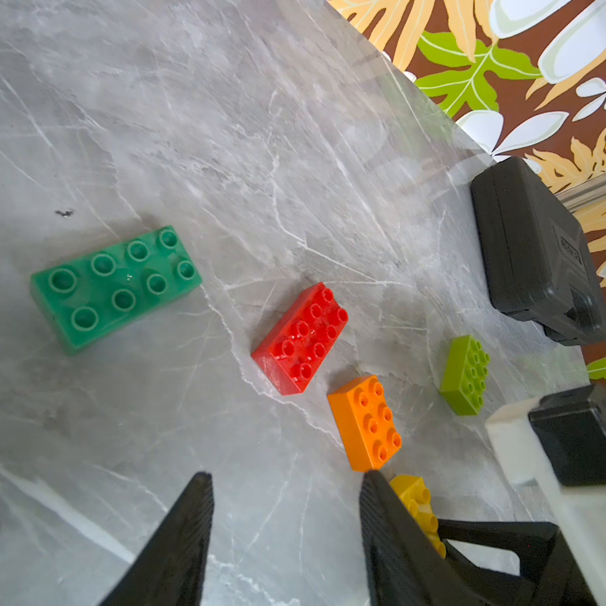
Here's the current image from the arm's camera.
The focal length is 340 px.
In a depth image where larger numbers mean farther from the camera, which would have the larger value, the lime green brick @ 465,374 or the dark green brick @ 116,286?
the lime green brick
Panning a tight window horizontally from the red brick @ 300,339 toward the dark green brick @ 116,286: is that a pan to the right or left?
left
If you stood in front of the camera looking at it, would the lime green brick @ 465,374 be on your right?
no
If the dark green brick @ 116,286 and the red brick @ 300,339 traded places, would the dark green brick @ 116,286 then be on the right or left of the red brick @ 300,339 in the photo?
right
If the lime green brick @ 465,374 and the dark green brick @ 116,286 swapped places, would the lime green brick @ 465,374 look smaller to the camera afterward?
no
